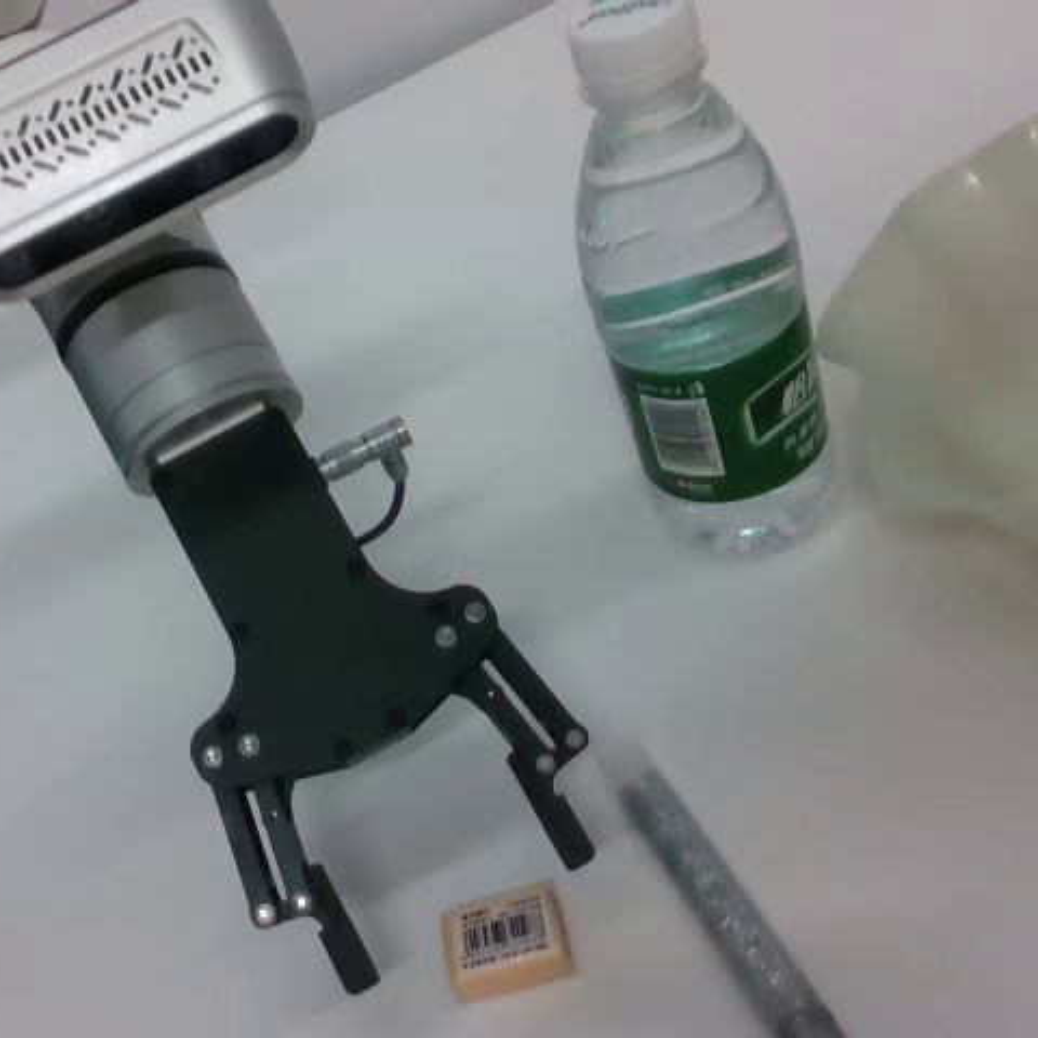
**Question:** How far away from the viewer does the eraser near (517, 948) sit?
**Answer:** The eraser near (517, 948) is at a depth of 0.344 m.

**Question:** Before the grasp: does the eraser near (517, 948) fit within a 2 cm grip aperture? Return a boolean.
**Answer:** False

